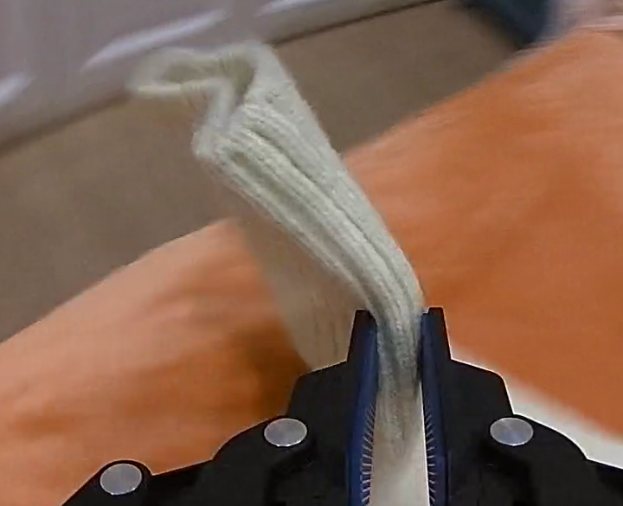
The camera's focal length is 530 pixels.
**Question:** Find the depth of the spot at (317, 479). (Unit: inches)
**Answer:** 3.0 inches

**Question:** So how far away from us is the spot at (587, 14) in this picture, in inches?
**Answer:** 27.5 inches

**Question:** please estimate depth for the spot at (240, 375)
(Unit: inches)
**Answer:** 9.0 inches

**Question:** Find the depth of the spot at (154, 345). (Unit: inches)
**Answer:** 9.0 inches

